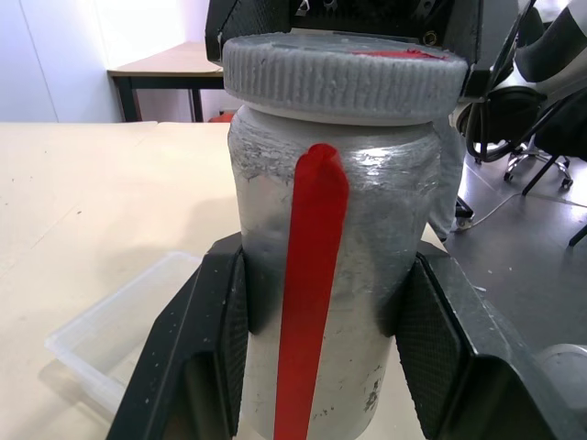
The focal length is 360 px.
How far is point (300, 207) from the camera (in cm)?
6.5
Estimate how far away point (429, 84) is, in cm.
6.1
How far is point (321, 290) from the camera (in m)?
0.072
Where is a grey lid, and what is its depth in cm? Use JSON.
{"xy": [310, 77], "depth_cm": 5.9}
